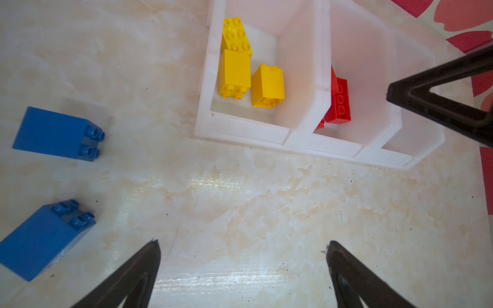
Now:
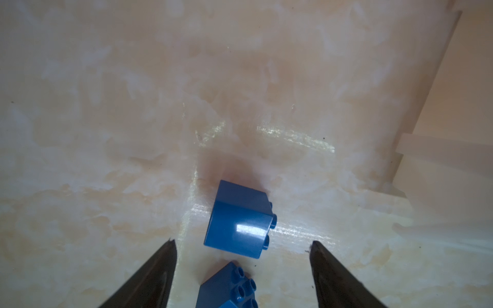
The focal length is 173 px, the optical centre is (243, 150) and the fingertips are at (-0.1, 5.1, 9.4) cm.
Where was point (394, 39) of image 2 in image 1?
[182, 36]
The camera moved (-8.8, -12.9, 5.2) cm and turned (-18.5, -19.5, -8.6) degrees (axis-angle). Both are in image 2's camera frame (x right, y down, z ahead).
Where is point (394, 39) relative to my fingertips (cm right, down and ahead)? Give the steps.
In image 1: (182, 36)
Lens distortion: small
Without the rotation = (182, 36) rotated by (18.5, 19.5, 8.6) degrees = (261, -66)
Disparity in x = 261 - 394 = -133 px
Pixels from centre = 261 - 243 = 18 px
Depth = (focal length * move right - pixels from centre * move ahead) / disparity = (173 * (-8.8) - 18 * 5.2) / (-133) = (-1522.4 - 93.6) / (-133) = -1616 / (-133) = 12.2 cm
Right of the camera: about 10.8 cm
Down from the camera: about -7.4 cm
Offset = (right, down, depth) - fingertips = (10.8, -7.4, 12.2) - (-0.1, 5.1, 9.4) = (10.9, -12.5, 2.8) cm
Would closing now pinch that exact spot? no
